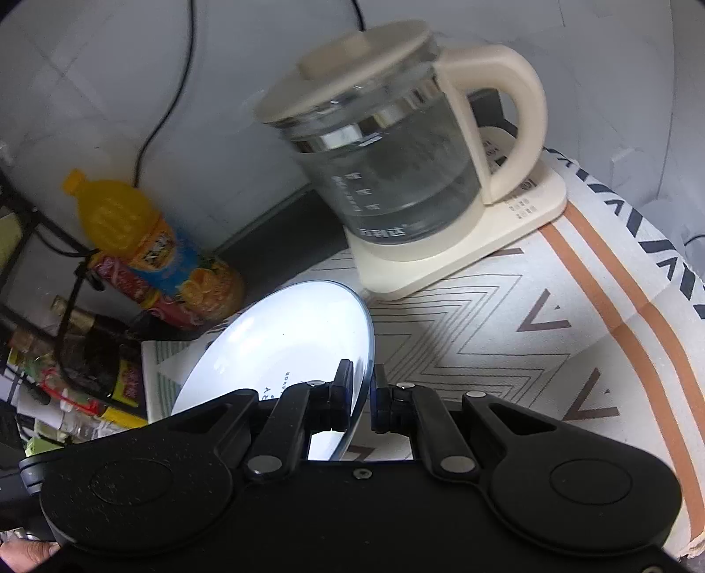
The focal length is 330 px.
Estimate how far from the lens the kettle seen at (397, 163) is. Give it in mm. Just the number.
214
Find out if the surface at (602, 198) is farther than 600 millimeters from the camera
no
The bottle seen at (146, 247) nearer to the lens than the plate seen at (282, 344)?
no
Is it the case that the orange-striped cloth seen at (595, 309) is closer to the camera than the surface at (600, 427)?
no
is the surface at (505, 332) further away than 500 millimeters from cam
no
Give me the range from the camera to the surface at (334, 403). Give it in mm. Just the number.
99
